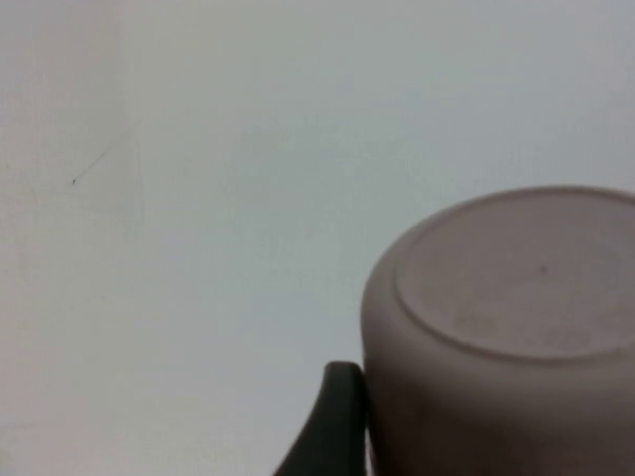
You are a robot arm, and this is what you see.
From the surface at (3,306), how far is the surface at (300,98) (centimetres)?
42.0

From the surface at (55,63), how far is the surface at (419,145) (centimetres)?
35.5

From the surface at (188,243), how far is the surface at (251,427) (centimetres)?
24.3

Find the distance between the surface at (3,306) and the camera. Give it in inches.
29.2

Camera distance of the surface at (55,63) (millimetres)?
625

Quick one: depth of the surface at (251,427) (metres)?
0.769

